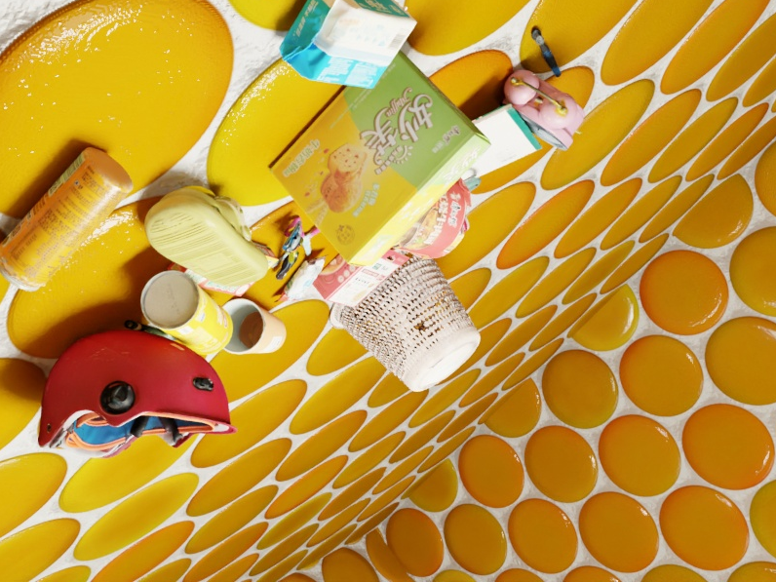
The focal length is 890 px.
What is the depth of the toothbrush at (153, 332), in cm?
121.5
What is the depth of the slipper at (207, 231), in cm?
102.0
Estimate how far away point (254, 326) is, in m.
1.275
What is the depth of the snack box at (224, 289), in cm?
115.0
